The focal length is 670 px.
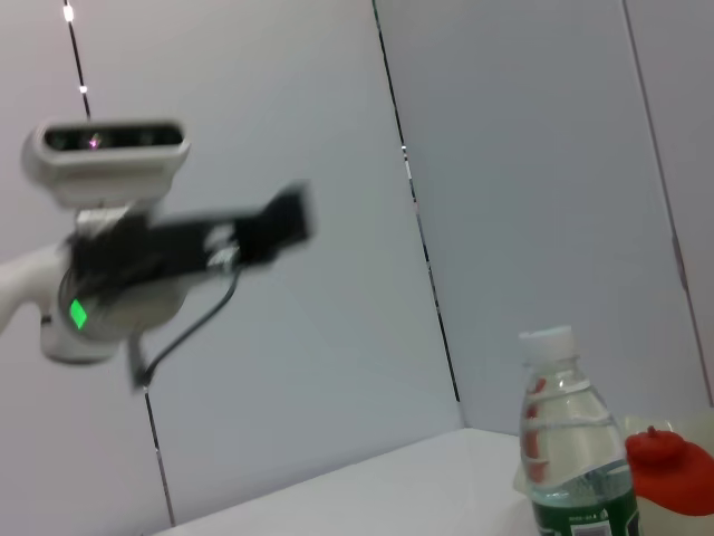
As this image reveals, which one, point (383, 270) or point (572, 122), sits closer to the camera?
point (572, 122)

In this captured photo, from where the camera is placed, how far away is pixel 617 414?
709mm

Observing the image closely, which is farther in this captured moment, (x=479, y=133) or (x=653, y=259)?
(x=479, y=133)

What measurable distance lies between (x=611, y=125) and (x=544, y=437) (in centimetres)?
36.9

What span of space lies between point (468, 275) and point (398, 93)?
282 mm

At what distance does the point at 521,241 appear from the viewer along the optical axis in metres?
0.792

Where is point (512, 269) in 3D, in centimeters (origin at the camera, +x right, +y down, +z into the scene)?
(17.8, 0.0, 81.4)

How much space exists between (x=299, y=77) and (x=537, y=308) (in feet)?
1.460

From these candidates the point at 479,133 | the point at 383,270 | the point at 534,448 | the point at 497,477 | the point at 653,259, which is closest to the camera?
the point at 534,448

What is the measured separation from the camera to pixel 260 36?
0.912 metres

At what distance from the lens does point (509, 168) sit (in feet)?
2.583

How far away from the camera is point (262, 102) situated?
0.906 m

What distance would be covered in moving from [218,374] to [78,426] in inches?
6.60

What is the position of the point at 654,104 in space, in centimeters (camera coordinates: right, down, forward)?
(25.6, -14.6, 60.3)

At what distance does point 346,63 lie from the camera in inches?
37.61

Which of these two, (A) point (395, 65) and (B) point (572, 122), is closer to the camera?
(B) point (572, 122)

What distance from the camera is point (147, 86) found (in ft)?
2.795

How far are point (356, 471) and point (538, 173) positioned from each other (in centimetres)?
43.0

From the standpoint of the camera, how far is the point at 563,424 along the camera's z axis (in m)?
0.390

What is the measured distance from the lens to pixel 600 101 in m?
0.654

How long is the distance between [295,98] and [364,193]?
0.159 m

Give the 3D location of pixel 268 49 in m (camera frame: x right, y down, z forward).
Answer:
(-0.129, -0.296, 0.914)

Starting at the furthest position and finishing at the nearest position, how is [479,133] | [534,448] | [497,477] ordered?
[479,133], [497,477], [534,448]
